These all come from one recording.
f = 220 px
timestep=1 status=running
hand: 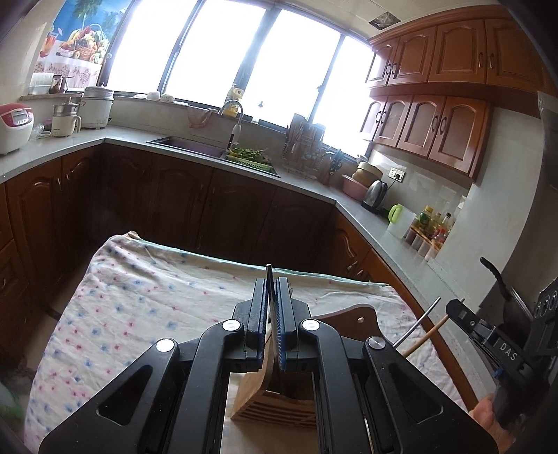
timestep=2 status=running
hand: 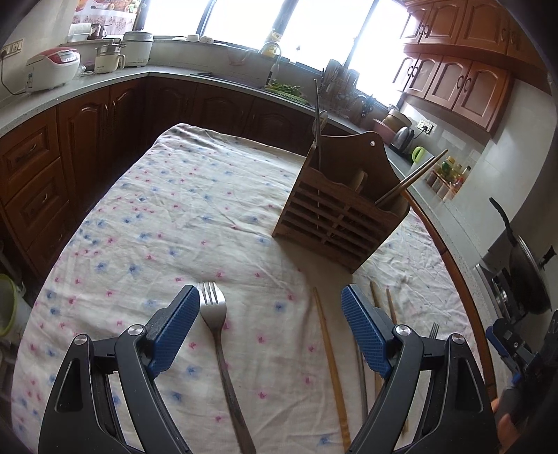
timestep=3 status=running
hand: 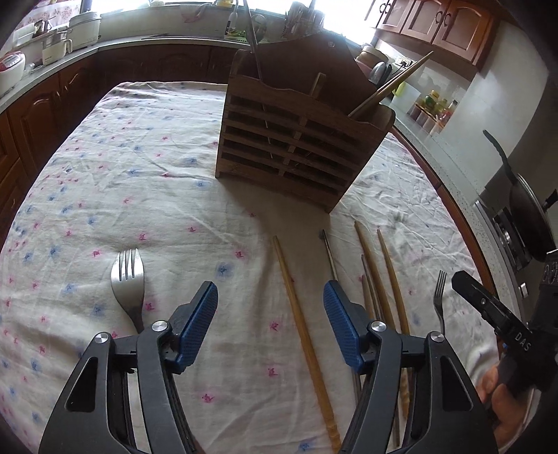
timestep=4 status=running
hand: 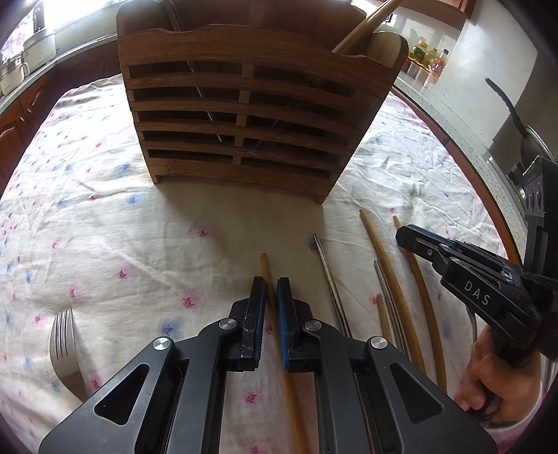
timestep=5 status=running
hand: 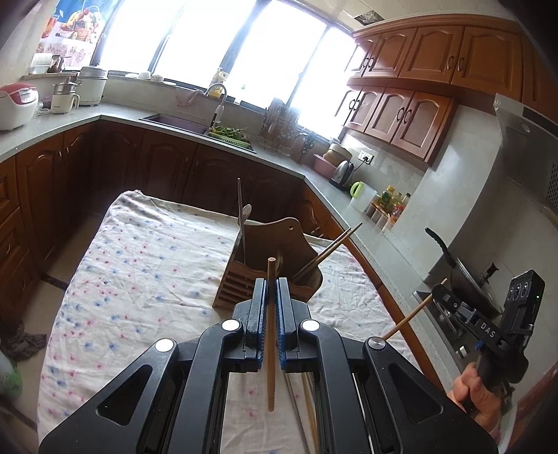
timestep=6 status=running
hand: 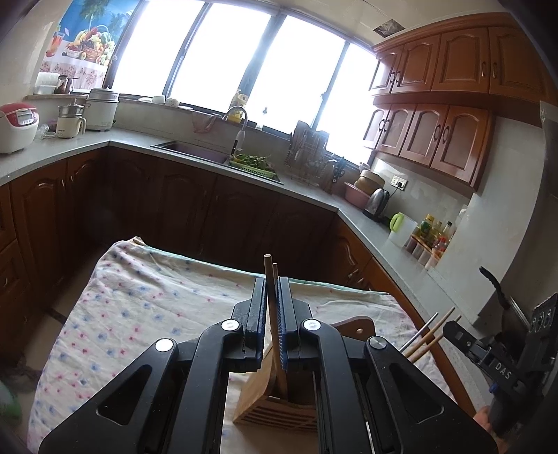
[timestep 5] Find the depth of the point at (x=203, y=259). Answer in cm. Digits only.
44

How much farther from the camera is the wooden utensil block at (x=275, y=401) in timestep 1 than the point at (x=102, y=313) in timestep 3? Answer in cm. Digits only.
2

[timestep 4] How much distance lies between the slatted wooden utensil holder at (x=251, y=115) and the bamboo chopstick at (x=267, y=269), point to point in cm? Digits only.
9

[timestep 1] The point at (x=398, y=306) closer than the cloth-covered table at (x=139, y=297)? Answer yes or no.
No

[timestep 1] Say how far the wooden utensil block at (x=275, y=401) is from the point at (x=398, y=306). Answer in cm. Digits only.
52

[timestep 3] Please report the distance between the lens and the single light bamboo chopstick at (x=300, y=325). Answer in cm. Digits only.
16

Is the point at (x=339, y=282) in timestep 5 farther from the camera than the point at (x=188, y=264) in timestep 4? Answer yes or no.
Yes

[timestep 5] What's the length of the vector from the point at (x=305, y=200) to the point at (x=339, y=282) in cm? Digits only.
79

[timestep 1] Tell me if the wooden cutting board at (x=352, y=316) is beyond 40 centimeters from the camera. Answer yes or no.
No

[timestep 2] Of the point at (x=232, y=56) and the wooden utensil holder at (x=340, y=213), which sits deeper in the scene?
point at (x=232, y=56)

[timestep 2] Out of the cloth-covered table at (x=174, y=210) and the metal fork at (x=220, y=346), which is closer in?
metal fork

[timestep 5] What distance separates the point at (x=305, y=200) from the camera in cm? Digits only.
130

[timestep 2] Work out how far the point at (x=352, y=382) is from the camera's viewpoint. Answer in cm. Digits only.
18

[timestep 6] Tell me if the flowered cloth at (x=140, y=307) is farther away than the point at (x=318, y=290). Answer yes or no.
No

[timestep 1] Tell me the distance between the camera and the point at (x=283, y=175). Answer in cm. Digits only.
130

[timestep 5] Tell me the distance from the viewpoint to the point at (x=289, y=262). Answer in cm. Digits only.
37

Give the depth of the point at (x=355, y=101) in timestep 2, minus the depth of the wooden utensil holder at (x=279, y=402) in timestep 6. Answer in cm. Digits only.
118

